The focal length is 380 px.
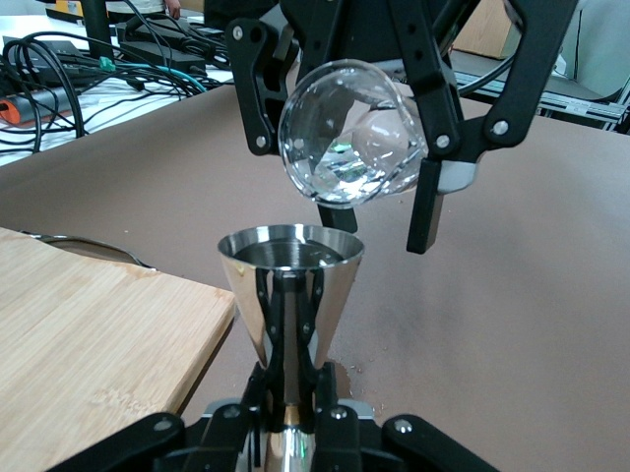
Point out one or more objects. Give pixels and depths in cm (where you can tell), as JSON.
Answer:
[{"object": "shiny steel hourglass jigger", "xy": [290, 296], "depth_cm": 10.6}, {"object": "small clear glass cup", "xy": [346, 133]}]

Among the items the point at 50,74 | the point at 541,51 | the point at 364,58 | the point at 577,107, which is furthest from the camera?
the point at 577,107

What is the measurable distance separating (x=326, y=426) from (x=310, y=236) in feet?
0.212

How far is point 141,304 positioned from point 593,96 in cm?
200.3

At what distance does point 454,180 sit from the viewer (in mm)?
161

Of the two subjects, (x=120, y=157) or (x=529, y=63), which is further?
(x=120, y=157)

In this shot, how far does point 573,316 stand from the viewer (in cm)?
32.3

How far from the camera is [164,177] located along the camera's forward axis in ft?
1.357

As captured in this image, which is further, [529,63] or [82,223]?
[82,223]

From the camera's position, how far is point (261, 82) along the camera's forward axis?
191mm

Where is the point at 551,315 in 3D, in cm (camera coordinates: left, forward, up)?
(-19.7, 32.0, -6.4)

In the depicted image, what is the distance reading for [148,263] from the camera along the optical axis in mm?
292

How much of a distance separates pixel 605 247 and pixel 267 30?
18.04 inches

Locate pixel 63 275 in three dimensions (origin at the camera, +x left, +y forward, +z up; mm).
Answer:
(167, 247, -23)

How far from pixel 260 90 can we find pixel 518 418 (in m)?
0.242

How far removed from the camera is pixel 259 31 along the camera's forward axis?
185 mm

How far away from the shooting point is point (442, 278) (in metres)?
0.339

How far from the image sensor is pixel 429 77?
0.153 metres
